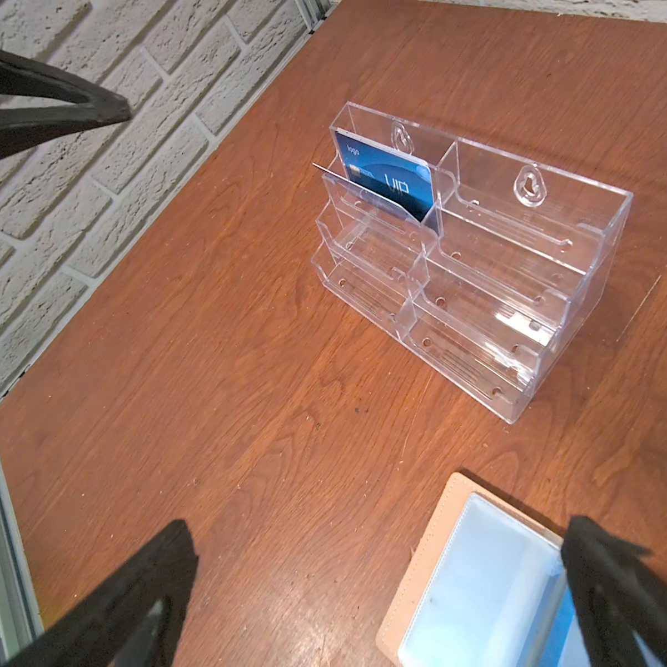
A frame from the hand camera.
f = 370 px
Relative to the gripper's current aim, how far over and up or down is the sleeved card at (x=561, y=622)? Measure in centimetres. Format: JSON Count right and up as positive.
Answer:
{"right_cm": 8.8, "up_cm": -11.5}
In gripper-forward terms, how far away is the sleeved card at (x=561, y=622) from the tips? Measure in centimetres. Format: JSON
Answer:
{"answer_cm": 4.2}
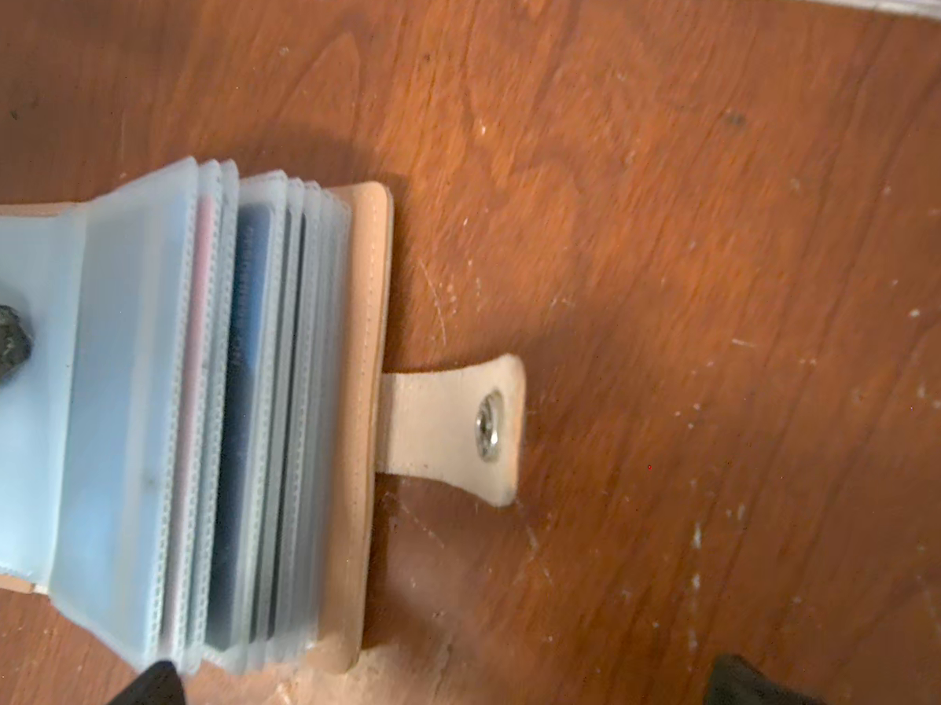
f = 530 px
Relative to the gripper's current aim, how far over and up or down is the tan leather card holder at (x=371, y=333)? Measure in centimetres. Format: JSON Use signs: + is right and up.
Answer:
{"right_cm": -1.9, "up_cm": 4.5}
In gripper-forward terms, how far away is the tan leather card holder at (x=371, y=333) from the tips? Measure in centimetres. Format: JSON
Answer:
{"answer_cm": 5.0}
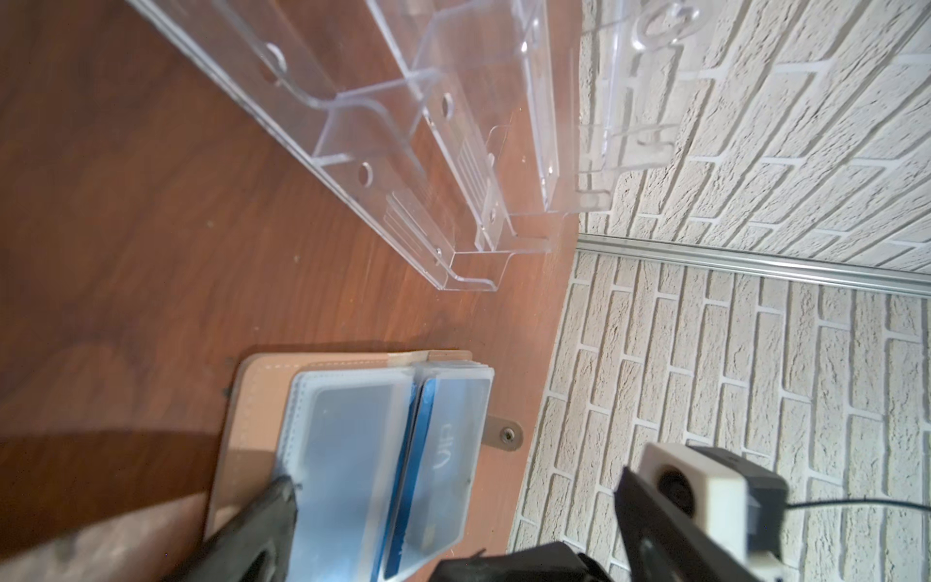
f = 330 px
Relative to the gripper's current aim, how far over and up or down is the open card holder at (x=258, y=404)? Measure in centimetres. Format: JSON Positive means right and up.
Answer:
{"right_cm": -5.5, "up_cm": 2.4}
In gripper-forward terms, how far away is the open card holder at (x=258, y=404) from the tips? Measure in centimetres. Format: JSON
Answer:
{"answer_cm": 0.5}
